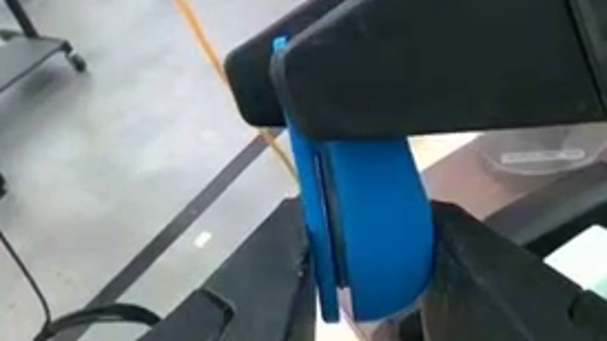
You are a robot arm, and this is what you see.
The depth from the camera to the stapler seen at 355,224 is 9.2 cm.
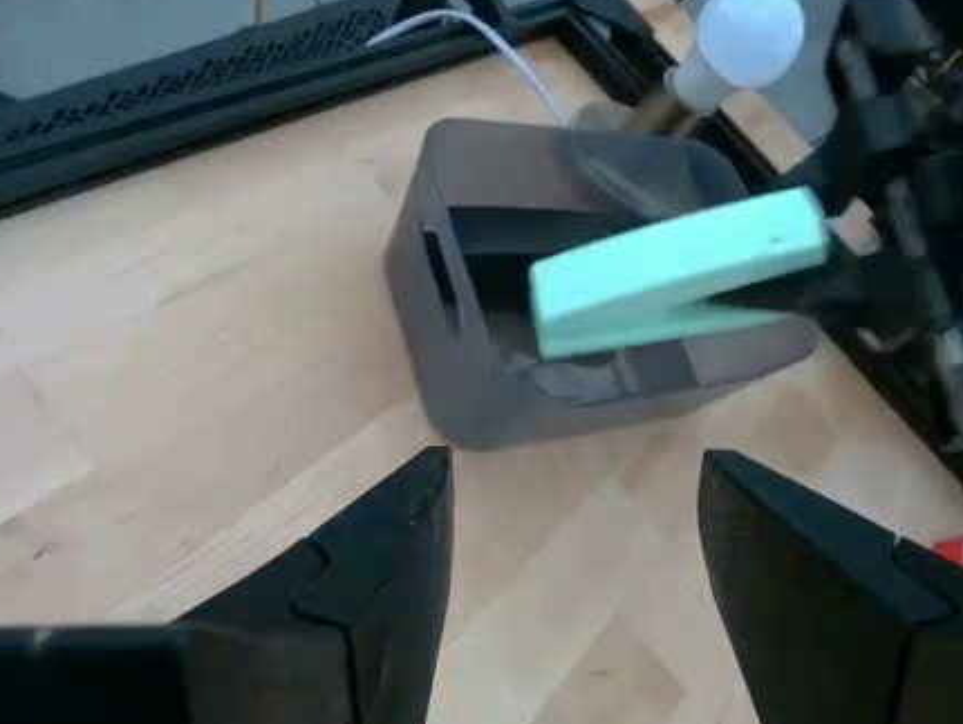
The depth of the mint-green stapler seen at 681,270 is 28.1 cm.
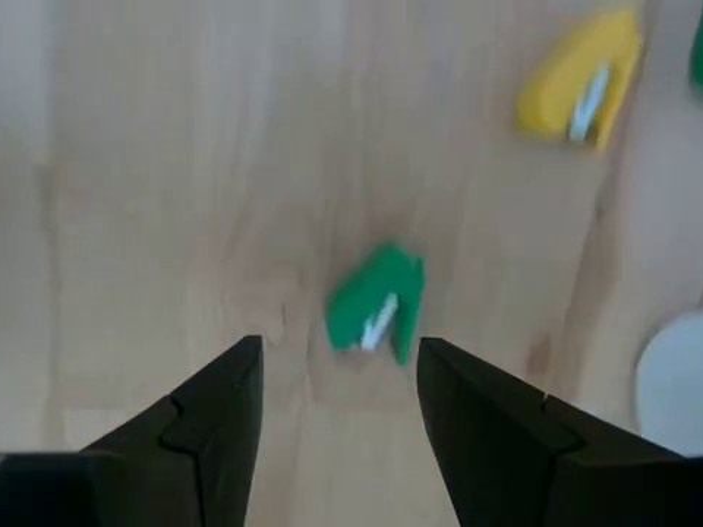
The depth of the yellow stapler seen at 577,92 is 13.8 cm.
